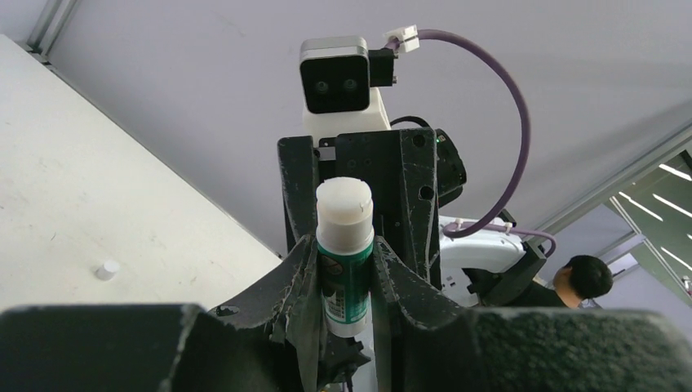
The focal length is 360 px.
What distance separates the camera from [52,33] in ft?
2.203

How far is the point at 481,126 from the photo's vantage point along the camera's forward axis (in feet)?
2.309

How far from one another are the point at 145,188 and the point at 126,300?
0.234 m

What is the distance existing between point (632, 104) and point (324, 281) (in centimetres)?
79.5

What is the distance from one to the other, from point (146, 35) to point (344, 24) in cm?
38.6

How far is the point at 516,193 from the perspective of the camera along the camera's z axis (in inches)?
29.80

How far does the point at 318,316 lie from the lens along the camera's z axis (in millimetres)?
121

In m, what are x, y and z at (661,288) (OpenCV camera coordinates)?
(2.381, 0.689, 2.685)

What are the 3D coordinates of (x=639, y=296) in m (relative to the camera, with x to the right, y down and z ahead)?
(2.261, 0.768, 2.744)

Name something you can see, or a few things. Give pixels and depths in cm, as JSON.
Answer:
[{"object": "white-and-green glue stick", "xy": [344, 265], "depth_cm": 12.2}]

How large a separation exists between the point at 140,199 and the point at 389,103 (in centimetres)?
48.8

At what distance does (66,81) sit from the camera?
702 millimetres

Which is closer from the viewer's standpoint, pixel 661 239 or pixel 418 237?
pixel 418 237

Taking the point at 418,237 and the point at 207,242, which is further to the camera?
the point at 207,242

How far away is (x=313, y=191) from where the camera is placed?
204 mm

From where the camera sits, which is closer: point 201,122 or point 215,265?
point 215,265

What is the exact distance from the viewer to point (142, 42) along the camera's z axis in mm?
685

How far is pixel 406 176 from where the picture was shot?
0.665ft
